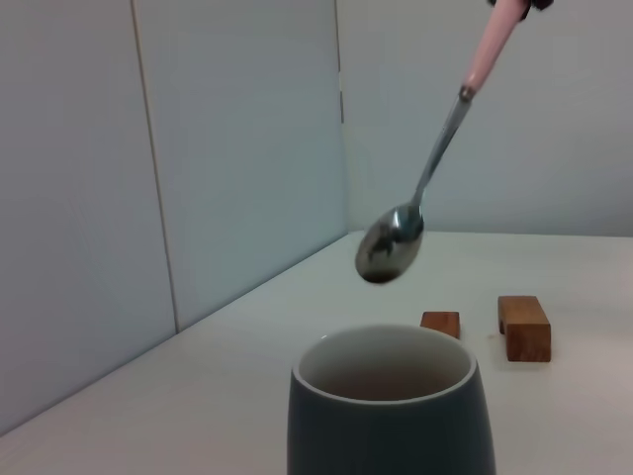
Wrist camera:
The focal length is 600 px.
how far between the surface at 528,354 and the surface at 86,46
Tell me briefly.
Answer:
A string stretched from the surface at 528,354 to the surface at 86,46 would measure 40.2 cm.
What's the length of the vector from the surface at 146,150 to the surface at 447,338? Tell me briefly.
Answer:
The distance of the surface at 146,150 from the surface at 447,338 is about 34.2 cm.
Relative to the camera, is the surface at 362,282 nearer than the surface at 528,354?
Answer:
No.
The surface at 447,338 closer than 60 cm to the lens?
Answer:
Yes.
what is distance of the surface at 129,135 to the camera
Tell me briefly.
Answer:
The estimated depth of the surface at 129,135 from the camera is 50.4 cm.
